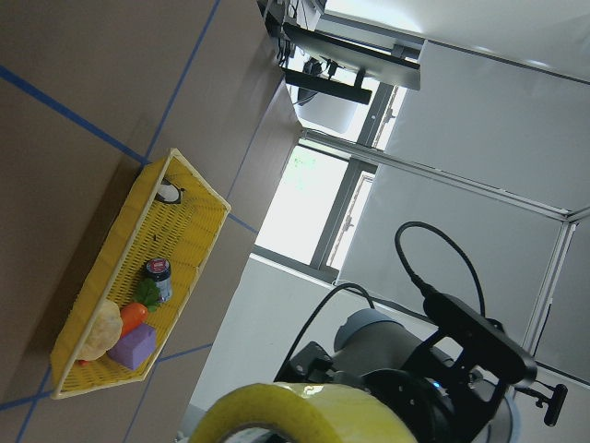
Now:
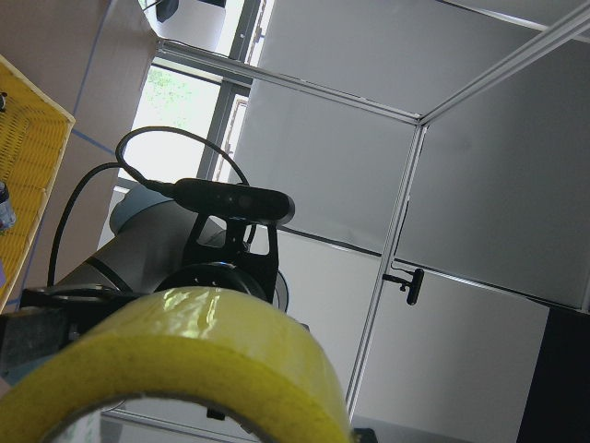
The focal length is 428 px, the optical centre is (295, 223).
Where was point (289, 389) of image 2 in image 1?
out of view
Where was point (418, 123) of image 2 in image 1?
[566, 219]
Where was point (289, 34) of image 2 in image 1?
[420, 116]
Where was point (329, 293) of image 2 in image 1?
hidden
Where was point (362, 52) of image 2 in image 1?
[497, 134]
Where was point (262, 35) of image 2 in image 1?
[393, 116]
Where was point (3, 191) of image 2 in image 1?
[167, 269]
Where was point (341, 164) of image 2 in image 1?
[468, 247]
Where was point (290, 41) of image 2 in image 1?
[421, 122]
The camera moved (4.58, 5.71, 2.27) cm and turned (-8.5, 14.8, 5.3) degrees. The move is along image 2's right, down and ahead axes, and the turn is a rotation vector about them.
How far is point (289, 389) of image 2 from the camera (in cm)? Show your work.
Match in image 1: out of view, so can't triangulate
Estimated depth ≈ 11.3 cm
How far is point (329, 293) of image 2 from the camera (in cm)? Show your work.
Match in image 1: hidden, so can't triangulate
Estimated depth ≈ 262.1 cm
